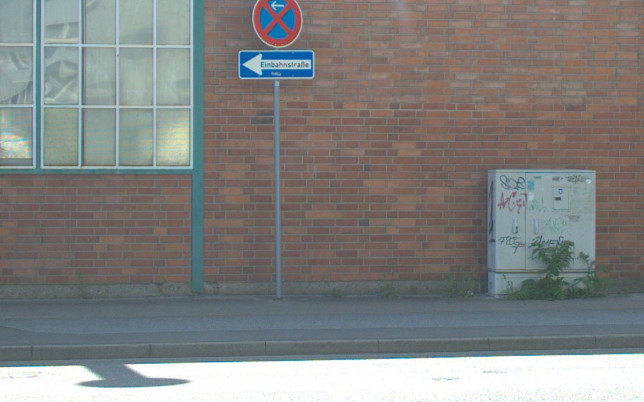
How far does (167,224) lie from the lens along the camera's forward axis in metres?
19.5

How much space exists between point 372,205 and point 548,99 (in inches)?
90.0

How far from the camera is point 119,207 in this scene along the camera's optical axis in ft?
63.9

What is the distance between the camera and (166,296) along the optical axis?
19.5 meters

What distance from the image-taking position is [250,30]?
19.6 metres

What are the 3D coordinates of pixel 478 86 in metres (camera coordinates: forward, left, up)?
(19.94, -1.71, 1.24)

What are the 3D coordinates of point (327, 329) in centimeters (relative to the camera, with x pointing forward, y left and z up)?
(1706, -5, -119)

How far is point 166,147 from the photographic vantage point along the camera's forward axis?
64.0 feet

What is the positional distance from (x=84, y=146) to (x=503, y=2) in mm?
4801

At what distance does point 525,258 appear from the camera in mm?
19630

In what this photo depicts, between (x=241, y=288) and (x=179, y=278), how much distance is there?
0.68 meters

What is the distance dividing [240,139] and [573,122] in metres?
3.69

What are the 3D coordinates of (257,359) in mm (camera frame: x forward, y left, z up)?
(15804, 554, -1355)

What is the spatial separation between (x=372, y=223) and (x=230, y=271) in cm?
162

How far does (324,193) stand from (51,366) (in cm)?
522

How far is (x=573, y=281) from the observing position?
1968 cm

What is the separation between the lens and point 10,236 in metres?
19.3

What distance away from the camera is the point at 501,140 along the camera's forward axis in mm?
20011
